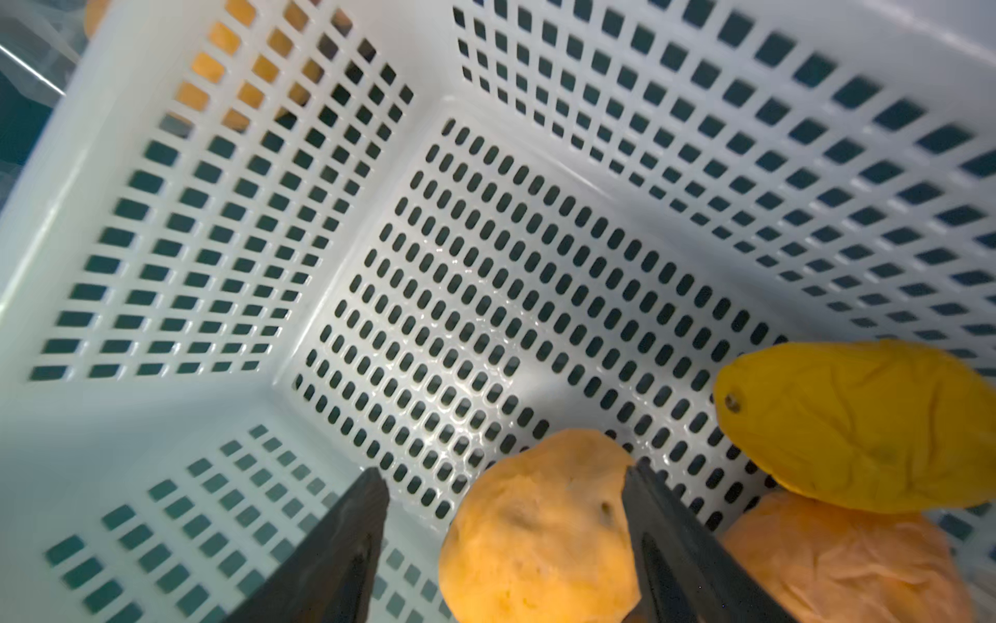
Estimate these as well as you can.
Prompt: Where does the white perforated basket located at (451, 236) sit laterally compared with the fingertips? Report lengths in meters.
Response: left by 0.027

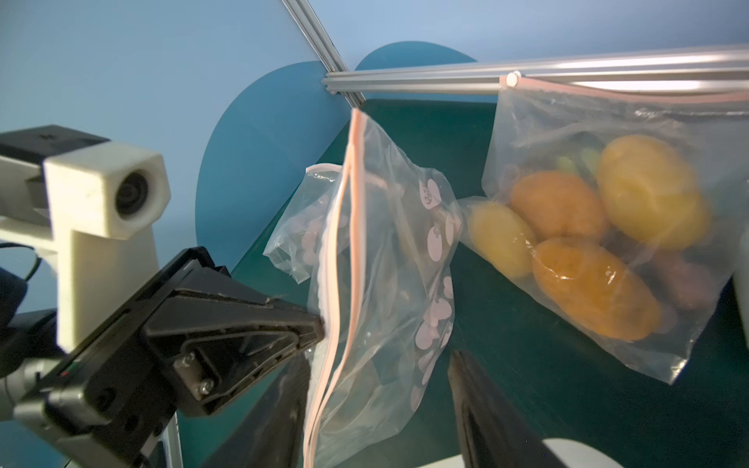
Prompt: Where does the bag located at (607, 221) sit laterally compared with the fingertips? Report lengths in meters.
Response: right by 0.198

